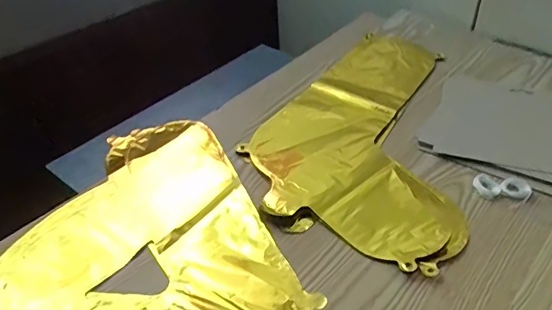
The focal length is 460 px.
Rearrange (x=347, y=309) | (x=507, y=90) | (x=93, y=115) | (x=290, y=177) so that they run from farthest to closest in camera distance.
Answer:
(x=507, y=90)
(x=93, y=115)
(x=290, y=177)
(x=347, y=309)

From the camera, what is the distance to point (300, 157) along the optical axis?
1.736 ft

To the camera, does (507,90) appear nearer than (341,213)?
No

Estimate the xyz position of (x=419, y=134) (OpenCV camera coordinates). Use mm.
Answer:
(174, -25, 563)

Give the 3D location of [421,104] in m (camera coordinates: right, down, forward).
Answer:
(0.192, -0.067, 0.614)

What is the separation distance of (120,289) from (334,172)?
0.800 ft

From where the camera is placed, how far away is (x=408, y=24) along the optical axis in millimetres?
810

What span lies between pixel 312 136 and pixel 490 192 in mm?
204

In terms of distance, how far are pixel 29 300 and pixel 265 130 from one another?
0.307 metres

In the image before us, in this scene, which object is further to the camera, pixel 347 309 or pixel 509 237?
pixel 509 237

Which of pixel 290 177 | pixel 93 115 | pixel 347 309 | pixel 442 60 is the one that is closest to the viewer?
pixel 347 309

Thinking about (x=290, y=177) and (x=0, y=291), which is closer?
(x=0, y=291)

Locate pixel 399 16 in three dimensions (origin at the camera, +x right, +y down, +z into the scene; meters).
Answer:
(0.222, -0.251, 0.839)

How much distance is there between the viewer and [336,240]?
0.441 m

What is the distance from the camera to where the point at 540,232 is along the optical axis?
436mm

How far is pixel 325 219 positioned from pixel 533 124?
0.314m

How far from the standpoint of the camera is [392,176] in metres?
0.504

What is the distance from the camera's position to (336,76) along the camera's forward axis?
674 mm

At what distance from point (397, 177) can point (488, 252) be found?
120mm

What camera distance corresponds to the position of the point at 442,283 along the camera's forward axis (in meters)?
0.399

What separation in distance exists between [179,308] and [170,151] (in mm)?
219

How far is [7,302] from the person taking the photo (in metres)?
0.406

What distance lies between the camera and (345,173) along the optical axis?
50.9 centimetres
